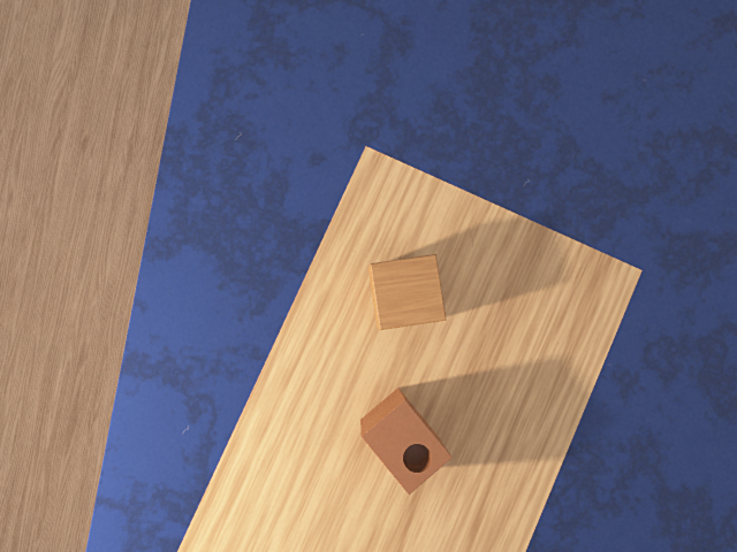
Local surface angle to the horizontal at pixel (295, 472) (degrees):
0
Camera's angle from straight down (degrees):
4
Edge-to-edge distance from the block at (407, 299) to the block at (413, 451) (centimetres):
6
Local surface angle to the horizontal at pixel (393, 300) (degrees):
0
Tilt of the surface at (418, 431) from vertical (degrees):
90
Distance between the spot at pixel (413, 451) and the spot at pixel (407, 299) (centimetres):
14
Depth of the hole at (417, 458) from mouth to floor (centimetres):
3
